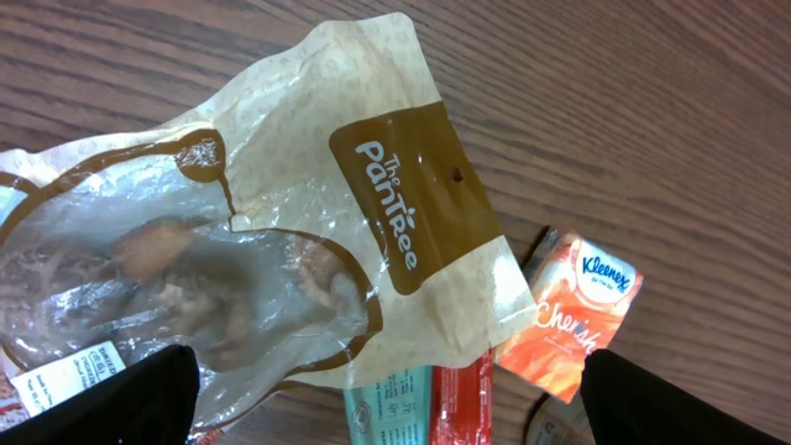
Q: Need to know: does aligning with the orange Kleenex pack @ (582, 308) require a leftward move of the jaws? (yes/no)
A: No
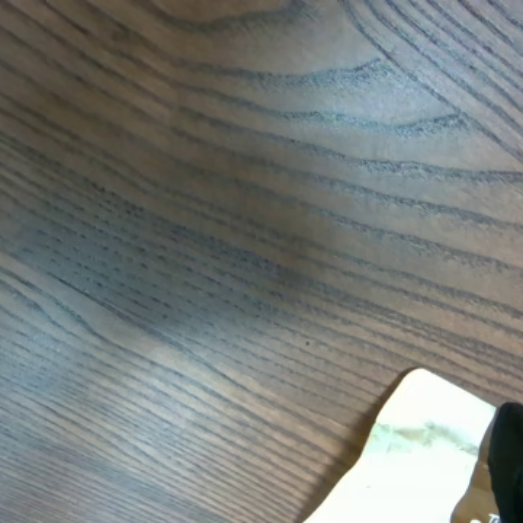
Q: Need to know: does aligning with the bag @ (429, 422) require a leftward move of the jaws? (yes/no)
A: No
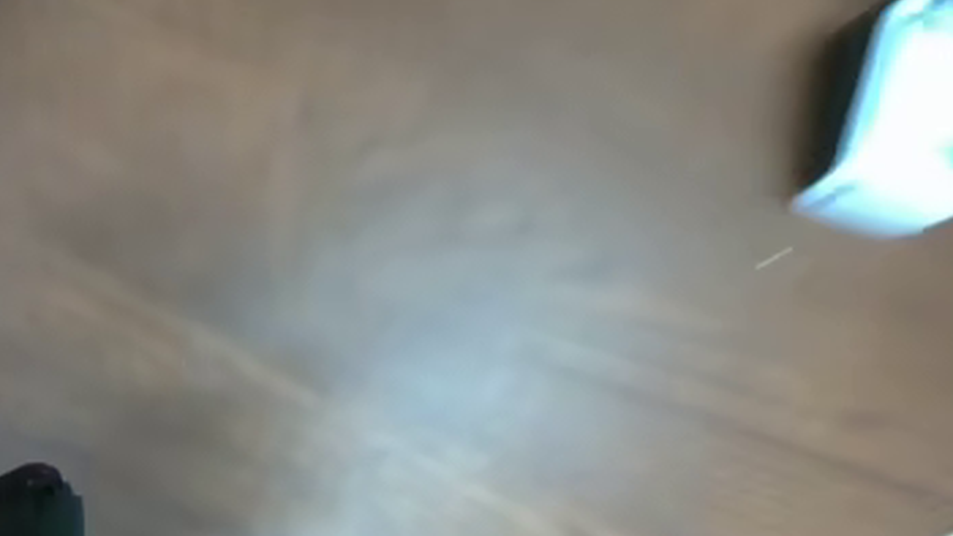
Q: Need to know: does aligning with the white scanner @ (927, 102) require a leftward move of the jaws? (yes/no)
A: No
